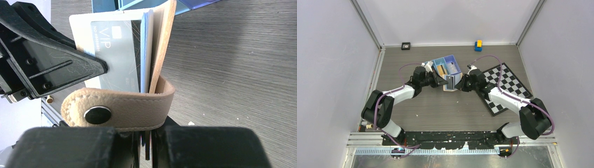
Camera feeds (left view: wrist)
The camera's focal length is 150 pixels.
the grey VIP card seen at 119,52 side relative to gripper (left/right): Left.
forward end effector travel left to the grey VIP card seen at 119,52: 3 cm.
